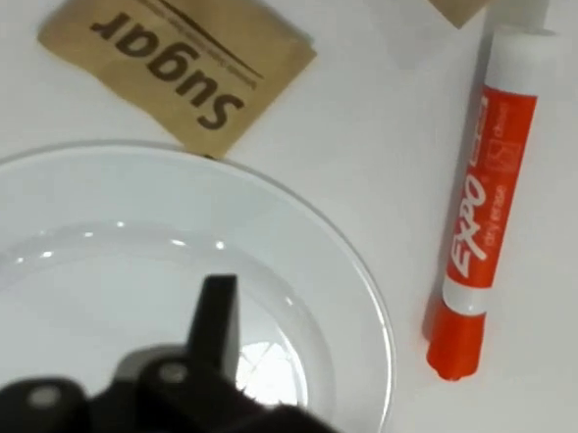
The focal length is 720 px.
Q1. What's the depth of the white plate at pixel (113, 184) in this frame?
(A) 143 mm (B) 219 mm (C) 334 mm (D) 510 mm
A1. B

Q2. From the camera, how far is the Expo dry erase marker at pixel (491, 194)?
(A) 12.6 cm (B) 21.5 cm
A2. B

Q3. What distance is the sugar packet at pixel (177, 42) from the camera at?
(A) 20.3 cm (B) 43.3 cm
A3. A

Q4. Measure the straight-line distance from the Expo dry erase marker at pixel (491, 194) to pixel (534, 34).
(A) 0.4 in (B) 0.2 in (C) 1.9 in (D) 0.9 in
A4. C

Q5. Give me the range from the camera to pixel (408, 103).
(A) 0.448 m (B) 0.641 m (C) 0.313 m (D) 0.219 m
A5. D

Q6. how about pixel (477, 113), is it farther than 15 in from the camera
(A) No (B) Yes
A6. A

